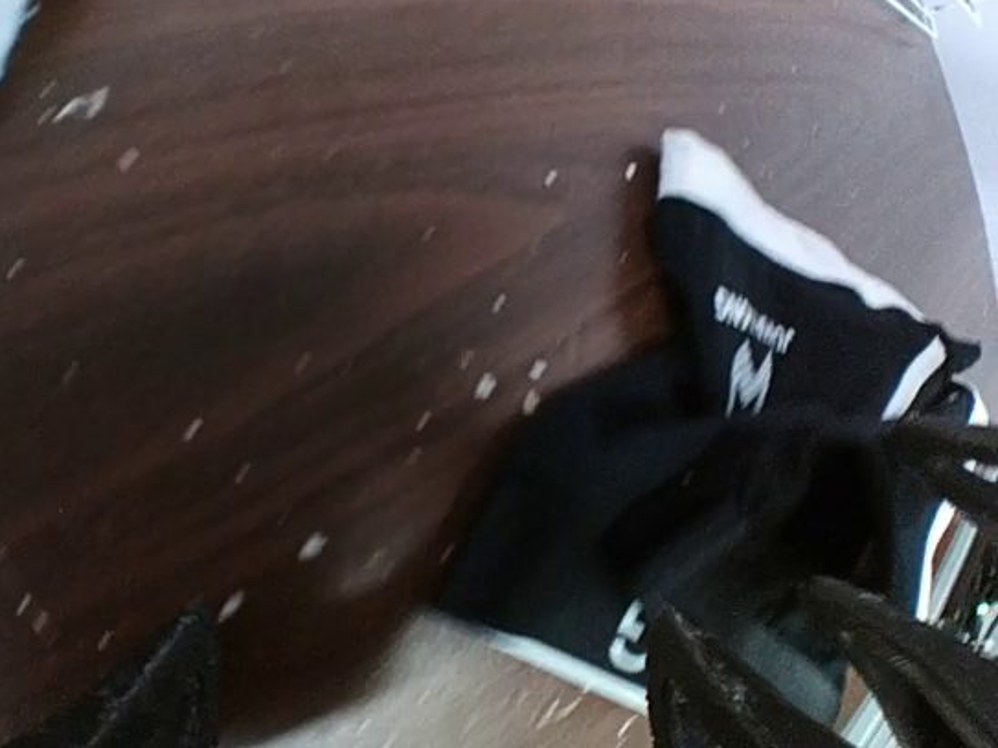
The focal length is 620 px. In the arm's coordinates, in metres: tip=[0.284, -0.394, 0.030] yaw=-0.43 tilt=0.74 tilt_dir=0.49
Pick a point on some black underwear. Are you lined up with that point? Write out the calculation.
Black underwear: pixel (741, 364)
Spot straight below the gripper: (382, 605)
Offset right in the image ≈ 0.099 m
Offset up in the image ≈ 0.049 m
Image right, in the arm's axes = (cos(yaw), sin(yaw)) = (cos(-0.43), sin(-0.43)) = (0.909, -0.417)
Image up, in the arm's axes = (-sin(yaw), cos(yaw)) = (0.417, 0.909)
Move = offset right · image right + offset up · image up = 0.099 · (0.909, -0.417) + 0.049 · (0.417, 0.909) = (0.110, 0.003) m
Target = tip + move = (0.284, -0.394) + (0.110, 0.003) = (0.394, -0.391) m
Length of the move = √(0.110² + 0.003²) = 0.110 m
Lined up (within 0.02 m)? 0.110 ≥ 0.02, so no
